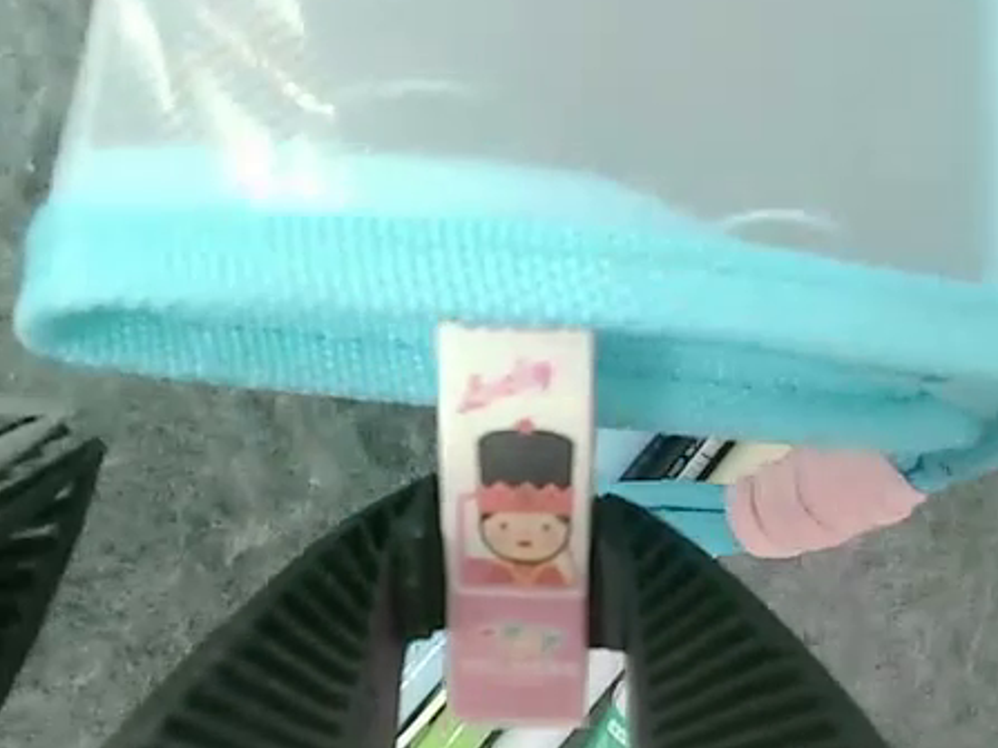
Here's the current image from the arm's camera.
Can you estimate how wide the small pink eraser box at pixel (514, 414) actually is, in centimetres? Approx. 1.7 cm
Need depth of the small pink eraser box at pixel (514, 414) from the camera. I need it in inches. Approx. 4.2 in
